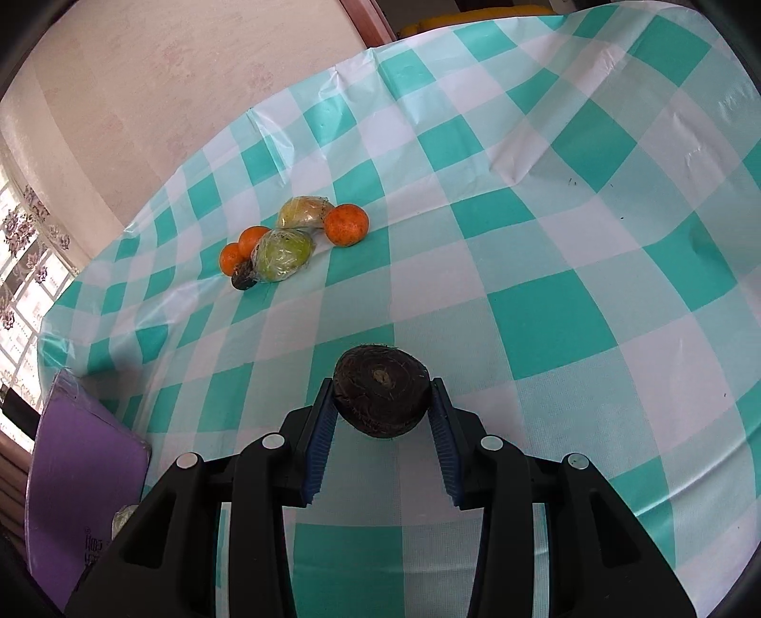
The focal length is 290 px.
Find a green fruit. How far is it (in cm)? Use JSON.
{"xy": [281, 252], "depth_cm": 25.4}
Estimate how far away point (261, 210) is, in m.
0.358
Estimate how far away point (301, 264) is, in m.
0.262
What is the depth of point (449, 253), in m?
0.196
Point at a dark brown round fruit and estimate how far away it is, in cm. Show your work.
Position in the image: (381, 387)
Opposite edges: (334, 391), (430, 391)
Size in pixels = 430 - 334 = 96 px
True size ~ 3.8 cm
Distance from the camera = focal length * true size / size in pixels = 290 * 3.8 / 96 = 11.5 cm
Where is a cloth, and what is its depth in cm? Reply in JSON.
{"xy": [556, 181], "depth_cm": 18.4}
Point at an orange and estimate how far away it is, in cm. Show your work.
Position in the image: (347, 224)
Opposite edges: (326, 235), (366, 214)
Size in pixels = sqrt((366 - 326)**2 + (235 - 214)**2) = 45 px
True size ~ 3.8 cm
Distance from the camera = focal length * true size / size in pixels = 290 * 3.8 / 45 = 24.5 cm
